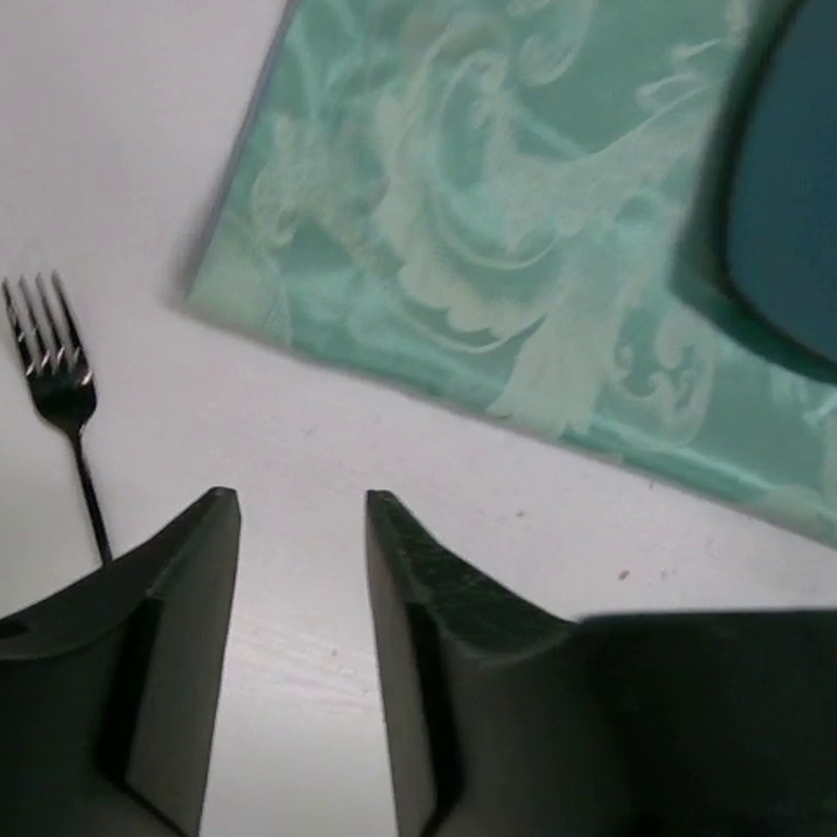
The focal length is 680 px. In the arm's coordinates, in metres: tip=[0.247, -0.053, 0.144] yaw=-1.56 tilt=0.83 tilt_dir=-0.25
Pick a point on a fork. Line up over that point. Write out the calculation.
Fork: at (53, 356)
Spot straight below the gripper: (223, 437)
Offset right in the picture ≈ -0.063 m
Offset up in the picture ≈ 0.034 m
Picture right, in the arm's axes = (cos(yaw), sin(yaw)) = (cos(-1.56), sin(-1.56)) = (0.011, -1.000)
Picture up, in the arm's axes = (-sin(yaw), cos(yaw)) = (1.000, 0.011)
Move = offset right × picture right + offset up × picture up = -0.063 × (0.011, -1.000) + 0.034 × (1.000, 0.011) = (0.033, 0.063) m
Goal = tip + move = (0.247, -0.053) + (0.033, 0.063) = (0.280, 0.010) m
Length of the move = √(0.033² + 0.063²) = 0.071 m
Lined up already (within 0.02 m)? 0.071 ≥ 0.02, so no
